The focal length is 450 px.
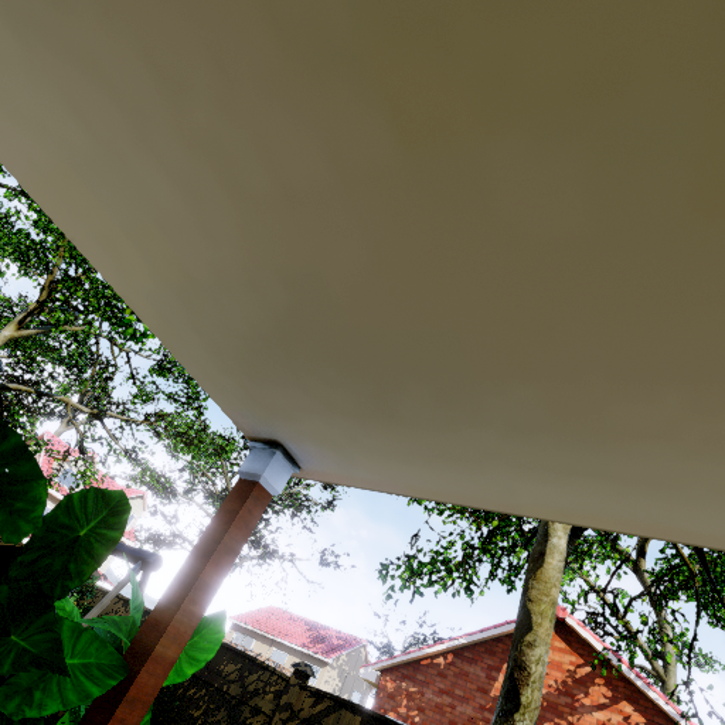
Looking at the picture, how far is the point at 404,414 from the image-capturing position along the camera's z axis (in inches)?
62.2

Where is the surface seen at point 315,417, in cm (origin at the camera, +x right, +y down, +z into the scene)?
(-19, 22, 186)

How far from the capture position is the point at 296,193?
1.09 meters

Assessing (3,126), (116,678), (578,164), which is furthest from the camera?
(116,678)

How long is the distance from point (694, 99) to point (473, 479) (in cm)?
136

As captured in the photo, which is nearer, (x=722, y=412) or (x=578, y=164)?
(x=578, y=164)

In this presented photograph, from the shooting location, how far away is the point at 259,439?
7.38ft

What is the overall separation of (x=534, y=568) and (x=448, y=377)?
479cm

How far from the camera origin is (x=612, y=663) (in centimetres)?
1196

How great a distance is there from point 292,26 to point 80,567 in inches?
62.2

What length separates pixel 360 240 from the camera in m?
1.11

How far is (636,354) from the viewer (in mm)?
1011

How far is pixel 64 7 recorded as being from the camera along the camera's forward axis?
3.25 feet

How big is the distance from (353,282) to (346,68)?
20.0 inches

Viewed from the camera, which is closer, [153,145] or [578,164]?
[578,164]

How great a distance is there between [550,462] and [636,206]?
899mm

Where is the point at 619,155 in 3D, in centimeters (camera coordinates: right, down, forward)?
(44, -35, 74)

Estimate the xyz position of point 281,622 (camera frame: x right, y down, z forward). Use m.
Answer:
(-8.59, 28.02, 49.99)

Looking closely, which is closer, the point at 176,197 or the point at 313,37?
the point at 313,37

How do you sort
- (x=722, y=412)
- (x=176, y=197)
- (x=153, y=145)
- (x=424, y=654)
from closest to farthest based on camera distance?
(x=722, y=412) → (x=153, y=145) → (x=176, y=197) → (x=424, y=654)

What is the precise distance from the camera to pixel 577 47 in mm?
665

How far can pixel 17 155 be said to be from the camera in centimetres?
141

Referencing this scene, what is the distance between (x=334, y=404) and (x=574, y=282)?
1.01 m
